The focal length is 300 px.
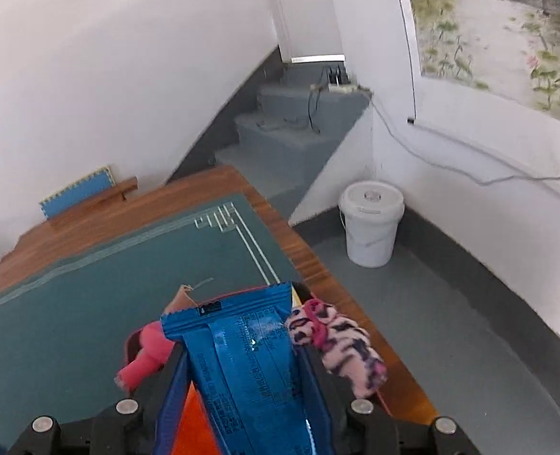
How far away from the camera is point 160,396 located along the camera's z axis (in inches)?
2.72

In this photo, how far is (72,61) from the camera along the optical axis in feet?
4.168

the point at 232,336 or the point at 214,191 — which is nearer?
the point at 232,336

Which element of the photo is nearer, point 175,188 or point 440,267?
point 175,188

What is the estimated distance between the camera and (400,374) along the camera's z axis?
0.220 metres

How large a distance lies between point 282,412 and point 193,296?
267mm

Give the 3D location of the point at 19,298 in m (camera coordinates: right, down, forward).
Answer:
(-0.491, 0.114, 0.382)

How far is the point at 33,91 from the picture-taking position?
3.979ft

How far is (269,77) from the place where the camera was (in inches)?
76.59

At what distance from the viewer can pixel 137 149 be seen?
69.09 inches

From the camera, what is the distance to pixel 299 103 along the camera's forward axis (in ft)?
4.966

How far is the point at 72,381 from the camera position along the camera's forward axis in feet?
0.778

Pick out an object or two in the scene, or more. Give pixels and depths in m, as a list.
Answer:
- white bucket [371,226]: 1.254 m
- blue wrapper [249,389]: 0.096 m
- worktop [278,217]: 0.463 m

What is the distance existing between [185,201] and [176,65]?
1.537 m

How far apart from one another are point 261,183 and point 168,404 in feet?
4.662

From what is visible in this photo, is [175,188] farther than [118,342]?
Yes

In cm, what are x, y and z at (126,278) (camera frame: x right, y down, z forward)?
(-22.4, 7.0, 38.3)

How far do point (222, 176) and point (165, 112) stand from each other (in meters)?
1.421
